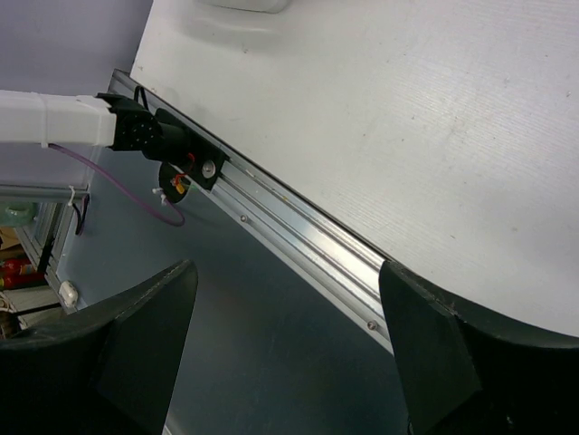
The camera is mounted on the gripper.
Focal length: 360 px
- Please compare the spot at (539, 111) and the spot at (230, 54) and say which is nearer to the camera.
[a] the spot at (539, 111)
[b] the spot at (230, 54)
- a
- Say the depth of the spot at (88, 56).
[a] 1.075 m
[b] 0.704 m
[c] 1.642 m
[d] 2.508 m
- b
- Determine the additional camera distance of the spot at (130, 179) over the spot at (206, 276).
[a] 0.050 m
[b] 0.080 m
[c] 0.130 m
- c
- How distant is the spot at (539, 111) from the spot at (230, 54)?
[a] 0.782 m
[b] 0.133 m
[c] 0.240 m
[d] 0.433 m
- d
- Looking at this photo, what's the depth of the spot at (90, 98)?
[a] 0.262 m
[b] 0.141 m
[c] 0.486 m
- c
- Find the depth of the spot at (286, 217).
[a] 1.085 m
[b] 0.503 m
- b
